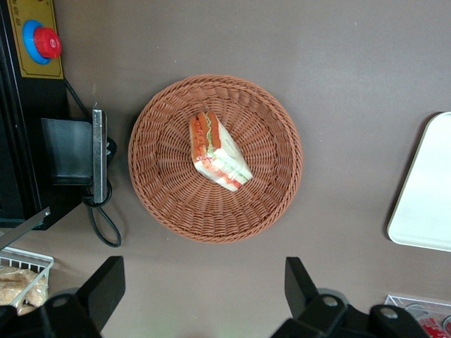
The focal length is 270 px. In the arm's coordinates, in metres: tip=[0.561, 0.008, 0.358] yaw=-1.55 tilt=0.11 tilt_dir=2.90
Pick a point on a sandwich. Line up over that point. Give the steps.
Sandwich: pixel (218, 160)
Going straight down, the gripper lands at: (222, 166)
Error right in the picture ~ -0.004 m
Error up in the picture ~ 0.009 m
Picture right, in the arm's axes = (cos(yaw), sin(yaw)) = (cos(-1.55), sin(-1.55)) = (0.021, -1.000)
Picture up, in the arm's axes = (-sin(yaw), cos(yaw)) = (1.000, 0.021)
Move = error right * picture right + error up * picture up = -0.004 * (0.021, -1.000) + 0.009 * (1.000, 0.021) = (0.009, 0.004) m
New position = tip + move = (0.561, 0.008) + (0.009, 0.004) = (0.570, 0.012) m
Distance to move = sqrt(0.009**2 + 0.004**2) = 0.010 m
Lined up already (within 0.02 m)? 0.010 < 0.02, so yes
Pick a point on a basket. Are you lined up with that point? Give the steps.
Basket: pixel (188, 203)
Going straight down, the gripper lands at: (222, 166)
Error right in the picture ~ -0.071 m
Error up in the picture ~ -0.105 m
Picture right, in the arm's axes = (cos(yaw), sin(yaw)) = (cos(-1.55), sin(-1.55)) = (0.021, -1.000)
Picture up, in the arm's axes = (-sin(yaw), cos(yaw)) = (1.000, 0.021)
Move = error right * picture right + error up * picture up = -0.071 * (0.021, -1.000) + (-0.105) * (1.000, 0.021) = (-0.106, 0.069) m
New position = tip + move = (0.561, 0.008) + (-0.106, 0.069) = (0.455, 0.077) m
Distance to move = sqrt((-0.106)**2 + 0.069**2) = 0.126 m
Lined up (within 0.02 m)? 0.126 >= 0.02, so no
